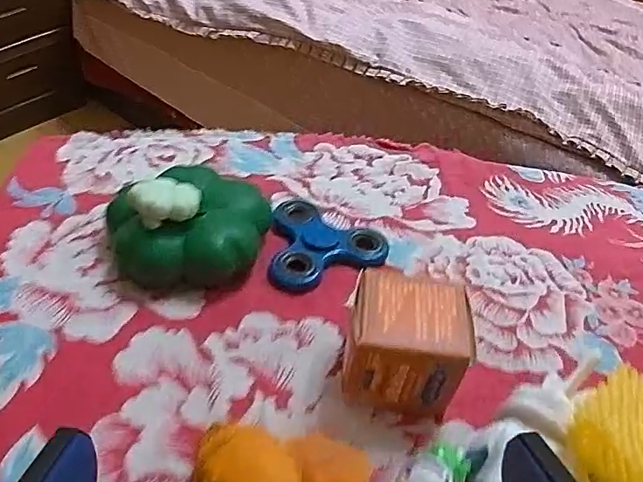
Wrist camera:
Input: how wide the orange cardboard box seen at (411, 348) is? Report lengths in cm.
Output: 5.1 cm
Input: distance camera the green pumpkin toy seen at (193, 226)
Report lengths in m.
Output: 0.275 m
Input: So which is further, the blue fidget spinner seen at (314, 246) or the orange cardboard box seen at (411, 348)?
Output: The blue fidget spinner
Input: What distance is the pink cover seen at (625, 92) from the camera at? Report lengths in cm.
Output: 68.2 cm
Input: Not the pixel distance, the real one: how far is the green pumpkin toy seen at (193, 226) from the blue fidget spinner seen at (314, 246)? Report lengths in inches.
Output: 2.7 in
